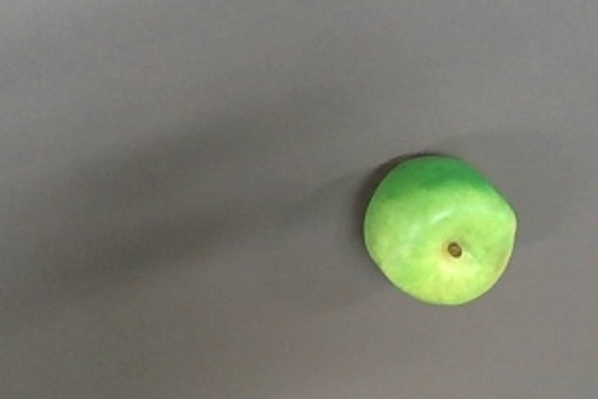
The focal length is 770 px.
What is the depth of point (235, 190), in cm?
45.8
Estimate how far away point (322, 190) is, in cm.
46.1
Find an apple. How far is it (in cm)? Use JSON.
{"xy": [441, 230], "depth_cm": 40.3}
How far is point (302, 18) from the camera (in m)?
0.42
